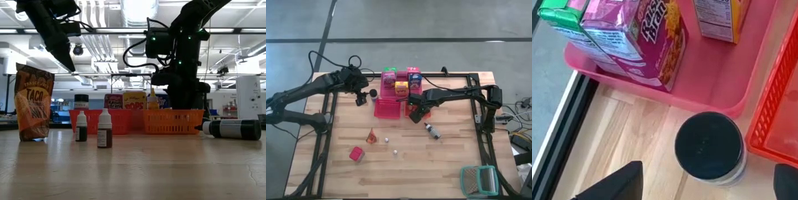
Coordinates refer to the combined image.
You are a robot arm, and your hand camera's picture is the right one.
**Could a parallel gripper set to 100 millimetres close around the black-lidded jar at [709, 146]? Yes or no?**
Yes

